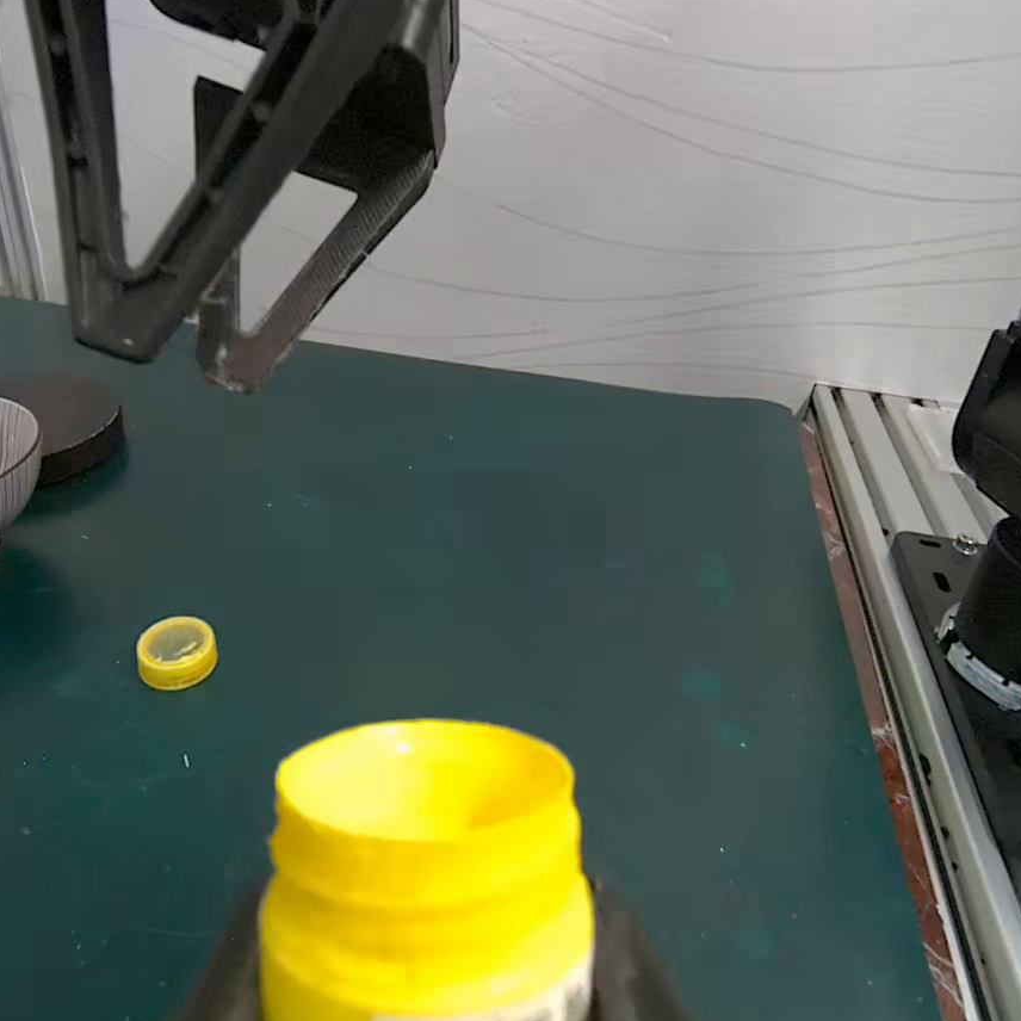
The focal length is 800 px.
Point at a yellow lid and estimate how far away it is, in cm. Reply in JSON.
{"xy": [179, 642], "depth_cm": 34.9}
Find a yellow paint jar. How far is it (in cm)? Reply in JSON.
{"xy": [425, 905], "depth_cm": 6.8}
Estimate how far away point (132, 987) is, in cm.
24.1
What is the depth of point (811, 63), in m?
0.528
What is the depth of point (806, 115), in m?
0.541
